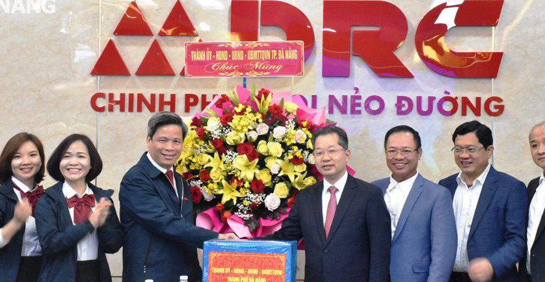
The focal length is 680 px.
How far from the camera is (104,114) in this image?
5170 millimetres

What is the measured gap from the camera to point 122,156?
16.9 ft

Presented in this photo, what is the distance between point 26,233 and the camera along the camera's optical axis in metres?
3.53

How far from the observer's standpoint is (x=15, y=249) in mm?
3490

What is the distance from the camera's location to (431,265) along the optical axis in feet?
10.9

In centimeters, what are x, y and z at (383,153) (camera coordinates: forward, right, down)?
(509, 84, 10)

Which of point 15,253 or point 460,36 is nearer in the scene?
point 15,253

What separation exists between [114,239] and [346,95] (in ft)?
7.43

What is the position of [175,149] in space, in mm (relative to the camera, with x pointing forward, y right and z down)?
(3576, -515, 43)

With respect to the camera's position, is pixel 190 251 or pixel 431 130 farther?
pixel 431 130

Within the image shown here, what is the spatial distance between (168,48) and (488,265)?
114 inches

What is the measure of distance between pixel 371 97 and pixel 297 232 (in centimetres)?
184

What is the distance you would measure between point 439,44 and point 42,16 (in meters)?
3.02

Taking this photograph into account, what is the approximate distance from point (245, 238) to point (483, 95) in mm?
2367

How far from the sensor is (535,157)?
3.61 meters

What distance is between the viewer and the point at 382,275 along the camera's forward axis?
10.6 ft

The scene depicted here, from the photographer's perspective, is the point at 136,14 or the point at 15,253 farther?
the point at 136,14

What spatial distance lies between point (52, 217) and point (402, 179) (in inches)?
71.8

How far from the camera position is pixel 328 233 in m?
3.34

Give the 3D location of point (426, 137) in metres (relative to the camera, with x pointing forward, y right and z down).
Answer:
(5.05, 1.15, -0.03)

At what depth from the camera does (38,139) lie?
3.76m
